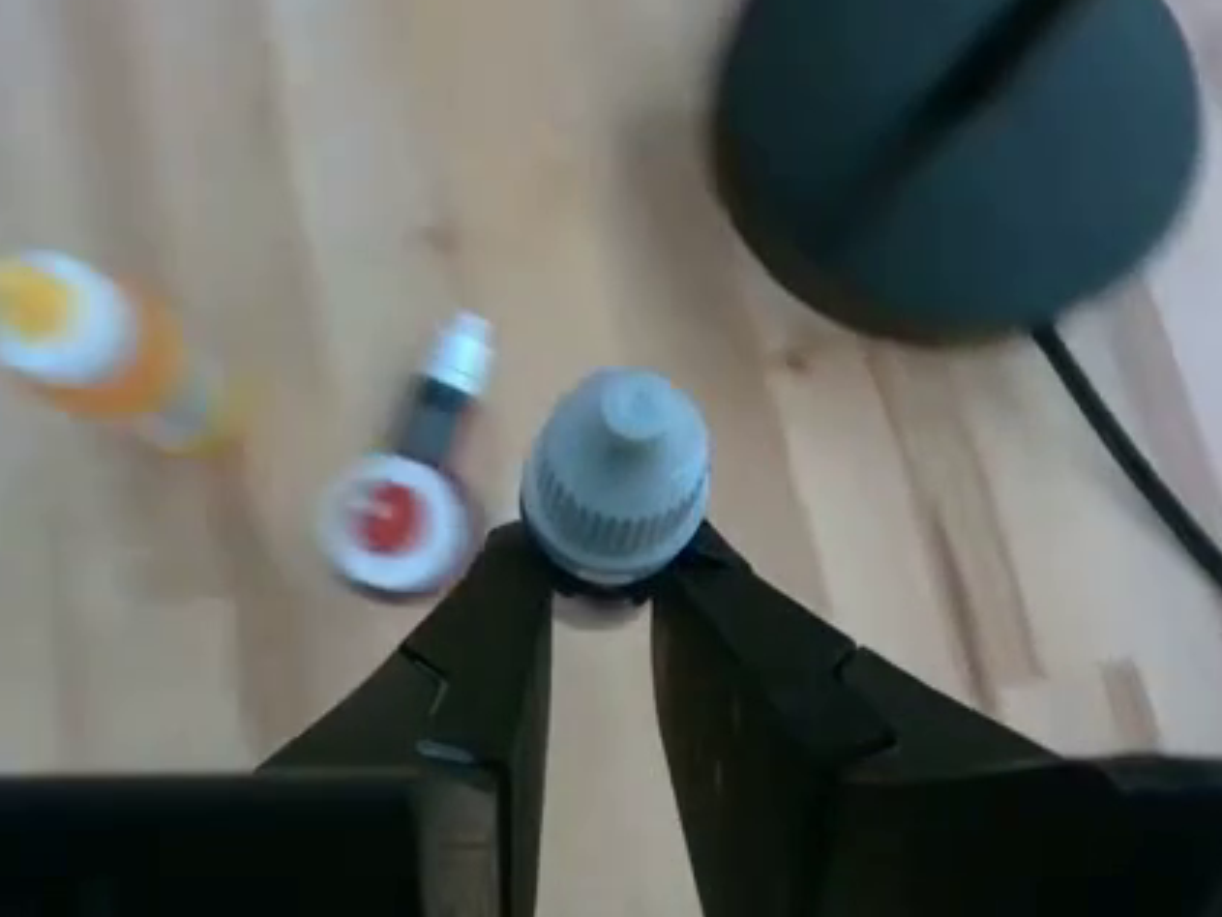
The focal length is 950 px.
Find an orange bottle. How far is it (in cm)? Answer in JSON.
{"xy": [76, 335], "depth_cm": 19.9}
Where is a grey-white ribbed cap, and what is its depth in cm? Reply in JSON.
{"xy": [619, 468], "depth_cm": 8.0}
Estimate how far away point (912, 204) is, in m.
0.28
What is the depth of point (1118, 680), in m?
0.28
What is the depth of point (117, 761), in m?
0.27
